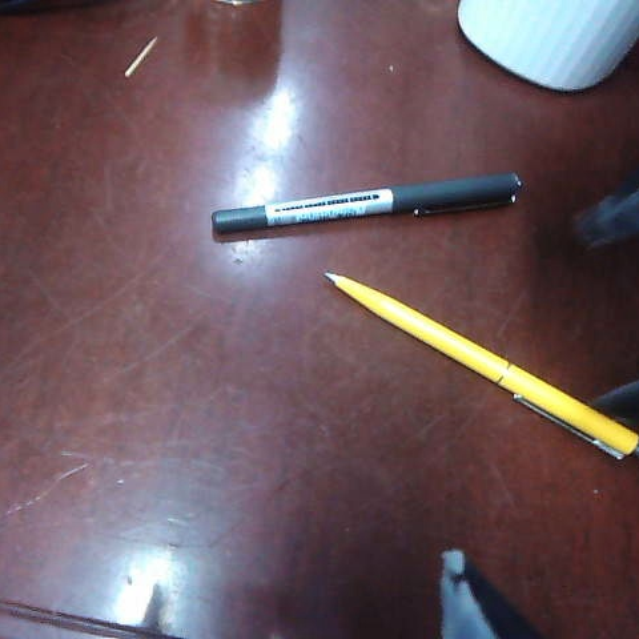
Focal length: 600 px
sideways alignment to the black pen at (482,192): Right: 0.10 m
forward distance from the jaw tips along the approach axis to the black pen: 0.19 m
